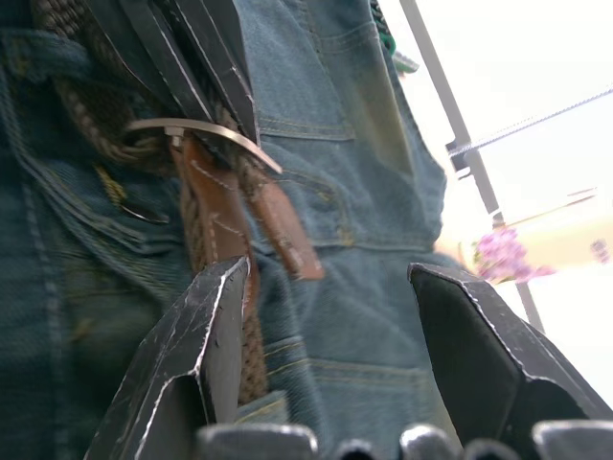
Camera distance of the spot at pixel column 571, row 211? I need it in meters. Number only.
0.398

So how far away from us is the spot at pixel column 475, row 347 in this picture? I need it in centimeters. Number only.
6.9

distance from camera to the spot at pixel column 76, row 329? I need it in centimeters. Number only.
10.0

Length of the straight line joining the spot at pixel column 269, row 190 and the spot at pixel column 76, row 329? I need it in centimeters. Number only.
6.7

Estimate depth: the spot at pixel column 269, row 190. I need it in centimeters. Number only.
12.3

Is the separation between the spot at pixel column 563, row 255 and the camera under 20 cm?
No.

